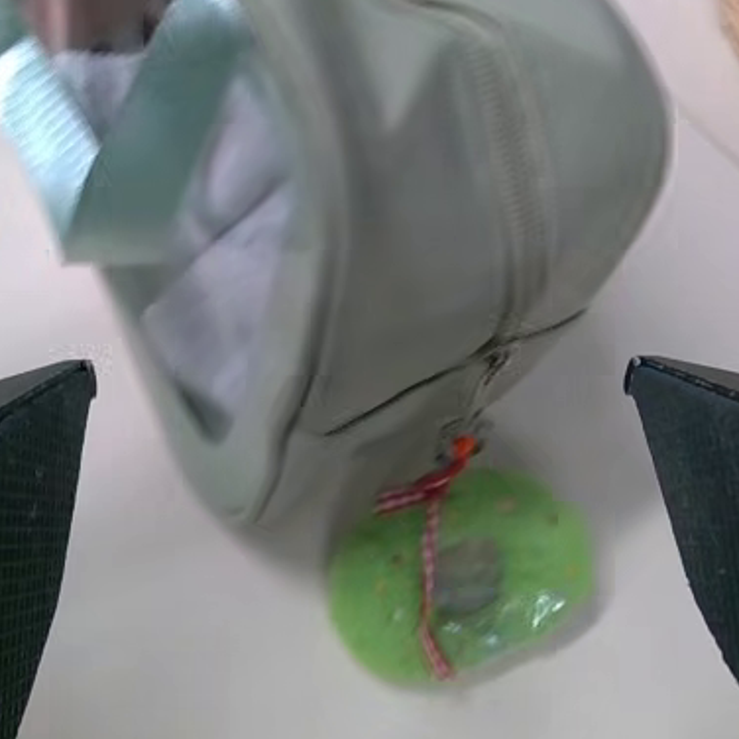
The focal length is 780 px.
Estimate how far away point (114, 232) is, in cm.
19.0
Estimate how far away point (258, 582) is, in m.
0.227
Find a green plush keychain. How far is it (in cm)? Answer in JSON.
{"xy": [468, 565], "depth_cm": 23.3}
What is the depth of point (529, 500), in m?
0.242
